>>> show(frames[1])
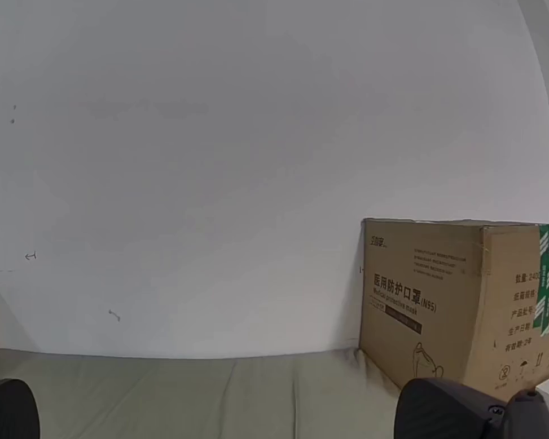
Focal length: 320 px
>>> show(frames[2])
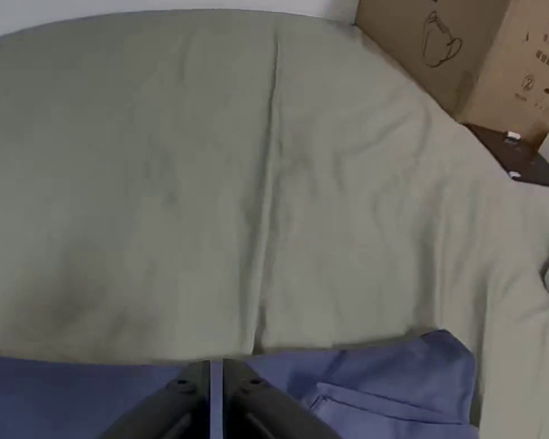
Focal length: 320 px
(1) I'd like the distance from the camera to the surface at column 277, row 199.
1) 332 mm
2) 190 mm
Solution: 1
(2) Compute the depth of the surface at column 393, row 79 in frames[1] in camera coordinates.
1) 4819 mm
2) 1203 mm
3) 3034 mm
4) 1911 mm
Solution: 2
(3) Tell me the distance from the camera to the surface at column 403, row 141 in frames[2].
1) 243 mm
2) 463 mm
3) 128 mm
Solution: 2
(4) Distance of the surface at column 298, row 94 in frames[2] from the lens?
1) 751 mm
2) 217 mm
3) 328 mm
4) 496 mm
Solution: 4
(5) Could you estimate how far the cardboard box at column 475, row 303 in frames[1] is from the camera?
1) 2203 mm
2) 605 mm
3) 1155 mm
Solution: 2
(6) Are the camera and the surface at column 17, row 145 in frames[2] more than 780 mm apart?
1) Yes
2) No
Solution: 2
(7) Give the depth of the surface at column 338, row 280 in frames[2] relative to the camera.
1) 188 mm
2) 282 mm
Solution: 2
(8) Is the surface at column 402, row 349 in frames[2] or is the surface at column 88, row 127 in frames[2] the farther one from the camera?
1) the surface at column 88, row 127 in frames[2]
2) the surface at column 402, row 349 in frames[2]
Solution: 1
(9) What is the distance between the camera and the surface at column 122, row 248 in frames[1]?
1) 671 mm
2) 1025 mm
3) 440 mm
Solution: 2
